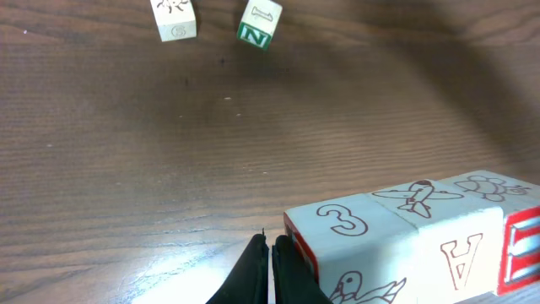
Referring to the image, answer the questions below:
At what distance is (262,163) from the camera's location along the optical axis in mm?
253

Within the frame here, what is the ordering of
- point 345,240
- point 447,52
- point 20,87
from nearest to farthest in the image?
1. point 345,240
2. point 20,87
3. point 447,52

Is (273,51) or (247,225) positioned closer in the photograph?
(247,225)

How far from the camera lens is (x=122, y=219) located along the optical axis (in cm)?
21.9

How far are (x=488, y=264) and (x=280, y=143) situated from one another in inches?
7.31

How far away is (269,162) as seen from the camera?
0.255m

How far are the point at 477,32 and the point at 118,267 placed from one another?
0.466 meters

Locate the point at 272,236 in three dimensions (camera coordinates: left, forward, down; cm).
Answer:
(0.0, 24.9, 7.6)

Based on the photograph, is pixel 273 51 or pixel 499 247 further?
pixel 273 51

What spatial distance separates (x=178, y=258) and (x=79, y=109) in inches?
5.72

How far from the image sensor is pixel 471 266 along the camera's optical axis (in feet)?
0.295

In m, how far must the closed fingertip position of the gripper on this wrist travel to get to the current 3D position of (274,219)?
0.158

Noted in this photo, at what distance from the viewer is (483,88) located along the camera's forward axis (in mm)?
333

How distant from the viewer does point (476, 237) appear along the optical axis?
8.7cm

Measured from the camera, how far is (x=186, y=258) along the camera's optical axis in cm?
22.8

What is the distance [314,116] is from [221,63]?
0.101 metres

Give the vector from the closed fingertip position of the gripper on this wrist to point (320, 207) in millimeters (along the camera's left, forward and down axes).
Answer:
(-18, 1, -15)

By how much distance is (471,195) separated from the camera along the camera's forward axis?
0.319ft

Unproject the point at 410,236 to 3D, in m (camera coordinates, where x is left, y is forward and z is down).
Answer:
(-0.040, 0.080, 0.025)

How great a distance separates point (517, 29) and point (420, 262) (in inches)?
17.24

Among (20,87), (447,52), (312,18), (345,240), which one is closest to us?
(345,240)

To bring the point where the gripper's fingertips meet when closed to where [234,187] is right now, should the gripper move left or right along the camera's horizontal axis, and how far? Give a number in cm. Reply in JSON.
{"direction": "left", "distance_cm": 3.3}

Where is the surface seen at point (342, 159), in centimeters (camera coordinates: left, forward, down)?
(-6.9, 27.4, 0.7)

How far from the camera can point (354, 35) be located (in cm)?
29.2

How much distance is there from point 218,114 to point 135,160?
80 mm

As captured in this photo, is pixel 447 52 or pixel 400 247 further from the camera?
pixel 447 52

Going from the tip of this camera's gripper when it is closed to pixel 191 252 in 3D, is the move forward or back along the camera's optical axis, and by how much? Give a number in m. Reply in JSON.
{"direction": "forward", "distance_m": 0.135}
